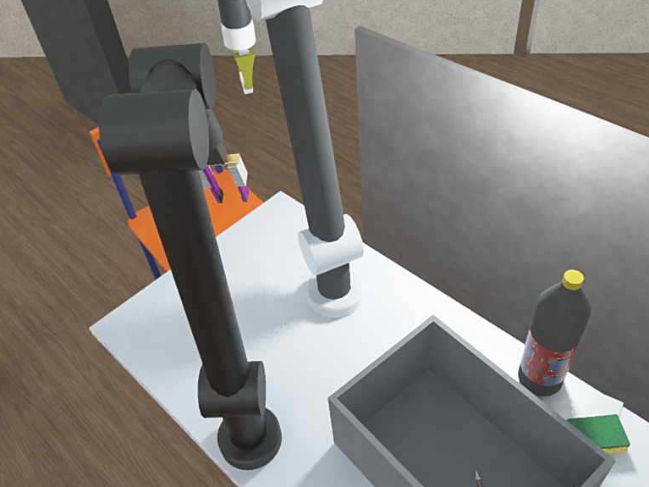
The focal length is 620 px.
The bottle at (554, 335) sits 42 in from the camera.
Comparing how far the spot at pixel (404, 308) and the spot at pixel (515, 423) are from the camera, the nearer is the spot at pixel (515, 423).
The camera depth at the sponge at (603, 432) is 45 in.
Along the camera's viewing axis, the spot at pixel (620, 422) is 45 in out.
The camera sees the spot at pixel (174, 285) at a depth of 59 in.
In camera coordinates, the spot at pixel (455, 358) has a depth of 46 in.
From the lens, the spot at pixel (33, 400) is about 91 in away.
In camera coordinates, the spot at pixel (85, 470) has a depth of 83 in.
